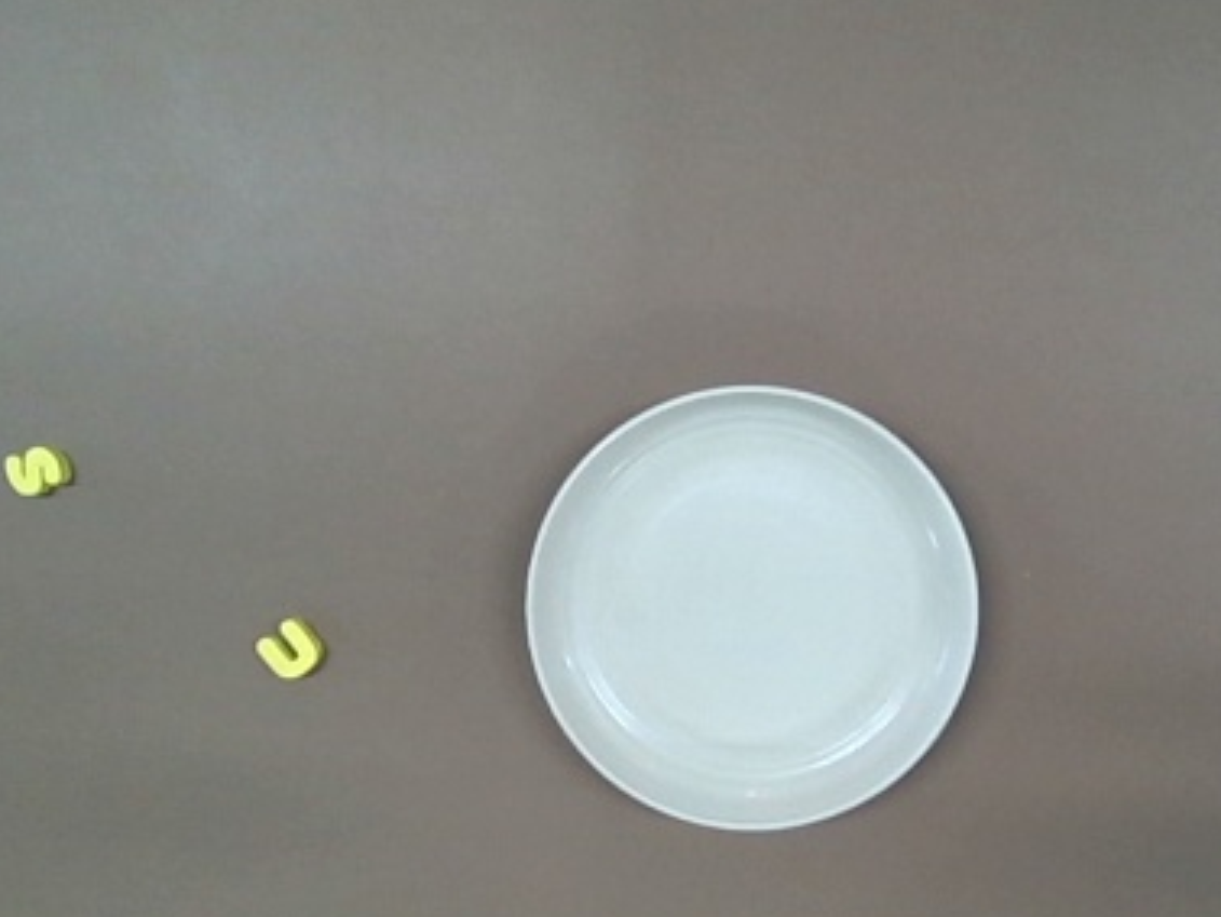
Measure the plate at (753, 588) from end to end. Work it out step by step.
Actual size ≈ 19.7 cm
Endpoints: (529, 607), (976, 607)
Size in the image = 976 - 529 = 447 px
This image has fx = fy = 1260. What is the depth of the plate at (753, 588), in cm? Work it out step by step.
Distance from the camera = focal length · actual size / size in the image = 1260 · 19.7 / 447 = 55.5 cm
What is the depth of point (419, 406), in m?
0.566
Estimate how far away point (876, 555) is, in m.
0.565
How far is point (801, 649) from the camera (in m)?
0.574
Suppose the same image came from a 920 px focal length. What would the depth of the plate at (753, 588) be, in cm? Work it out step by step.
Distance from the camera = focal length · actual size / size in the image = 920 · 19.7 / 447 = 40.5 cm
